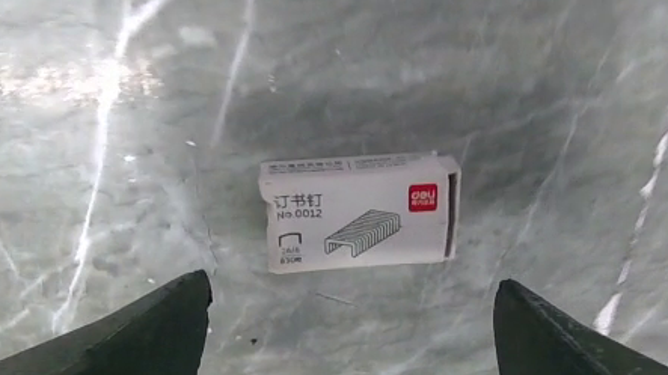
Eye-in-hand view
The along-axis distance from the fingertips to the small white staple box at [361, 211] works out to 29 millimeters.
